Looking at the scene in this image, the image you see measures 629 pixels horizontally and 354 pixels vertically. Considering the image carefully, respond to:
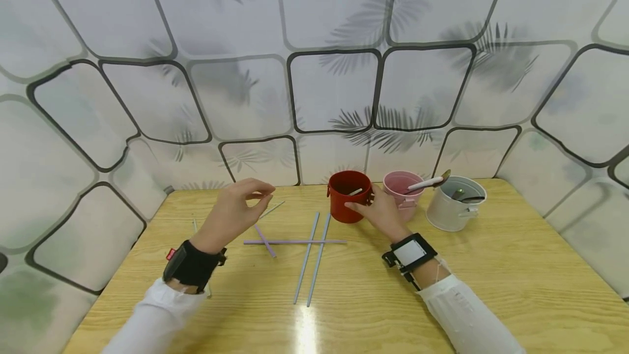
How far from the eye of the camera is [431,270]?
0.389 metres

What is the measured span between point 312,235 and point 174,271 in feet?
0.995

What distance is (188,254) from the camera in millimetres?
332

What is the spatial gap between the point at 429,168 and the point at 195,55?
638mm

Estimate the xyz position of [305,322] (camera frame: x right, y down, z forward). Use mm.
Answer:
(-14, 289, 421)

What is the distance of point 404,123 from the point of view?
0.575 metres

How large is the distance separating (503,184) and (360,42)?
593 mm

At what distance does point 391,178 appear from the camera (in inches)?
23.23

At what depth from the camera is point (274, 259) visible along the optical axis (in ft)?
1.703

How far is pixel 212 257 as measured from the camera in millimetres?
350

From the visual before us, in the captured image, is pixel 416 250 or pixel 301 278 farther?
pixel 301 278

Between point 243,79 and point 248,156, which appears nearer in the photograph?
point 243,79

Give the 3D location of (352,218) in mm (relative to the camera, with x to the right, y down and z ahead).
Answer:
(94, 114, 572)

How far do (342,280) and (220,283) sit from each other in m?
0.247

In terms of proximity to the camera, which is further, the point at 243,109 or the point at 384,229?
the point at 243,109

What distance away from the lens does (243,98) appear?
506mm

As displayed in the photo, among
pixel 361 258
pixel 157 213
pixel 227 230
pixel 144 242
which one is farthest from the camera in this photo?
pixel 157 213

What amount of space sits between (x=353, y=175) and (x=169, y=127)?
1.442 ft

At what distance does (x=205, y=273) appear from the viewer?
353 millimetres

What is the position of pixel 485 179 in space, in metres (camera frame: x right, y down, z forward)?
(0.514, 0.009, 0.705)

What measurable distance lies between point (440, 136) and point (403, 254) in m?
0.371

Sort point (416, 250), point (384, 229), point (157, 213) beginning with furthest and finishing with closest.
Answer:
point (157, 213)
point (384, 229)
point (416, 250)

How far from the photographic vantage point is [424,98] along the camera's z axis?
0.538 metres
